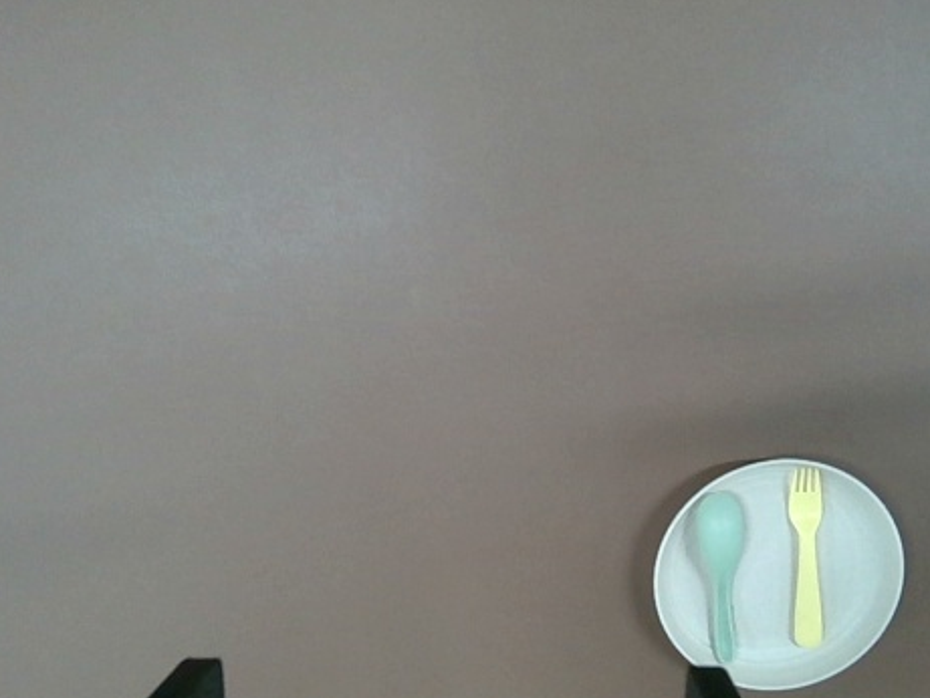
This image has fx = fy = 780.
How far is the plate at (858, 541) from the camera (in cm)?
62.3
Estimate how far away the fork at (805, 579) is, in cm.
66.7
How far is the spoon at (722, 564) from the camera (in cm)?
66.7
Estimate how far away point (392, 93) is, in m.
0.577
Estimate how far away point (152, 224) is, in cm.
60.1
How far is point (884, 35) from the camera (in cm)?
55.9
